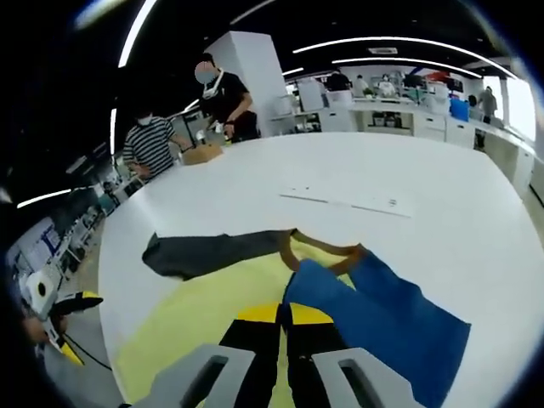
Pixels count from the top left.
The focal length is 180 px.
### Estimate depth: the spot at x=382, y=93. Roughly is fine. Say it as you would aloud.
three hundred fifty-five centimetres

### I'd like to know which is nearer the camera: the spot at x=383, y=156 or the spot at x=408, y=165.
the spot at x=408, y=165

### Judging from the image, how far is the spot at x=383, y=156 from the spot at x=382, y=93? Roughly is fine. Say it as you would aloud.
five hundred twenty centimetres

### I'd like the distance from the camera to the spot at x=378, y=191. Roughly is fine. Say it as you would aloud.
thirty-five centimetres

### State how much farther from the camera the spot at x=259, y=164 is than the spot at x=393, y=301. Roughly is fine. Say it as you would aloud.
fifty-one centimetres

